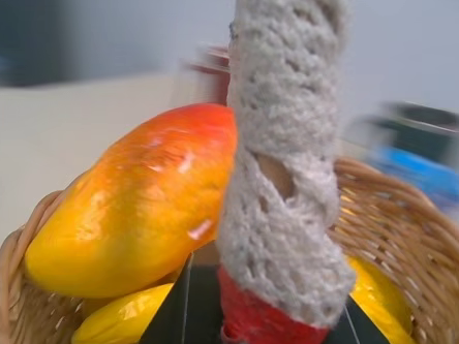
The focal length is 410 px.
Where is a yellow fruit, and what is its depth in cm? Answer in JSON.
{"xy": [118, 323], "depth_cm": 13.9}
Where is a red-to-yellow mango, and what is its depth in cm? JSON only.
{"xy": [127, 223], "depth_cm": 14.3}
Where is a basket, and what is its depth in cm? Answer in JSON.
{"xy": [454, 280], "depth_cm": 17.1}
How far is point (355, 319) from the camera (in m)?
0.068
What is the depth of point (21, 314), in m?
0.146
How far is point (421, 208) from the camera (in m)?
0.195
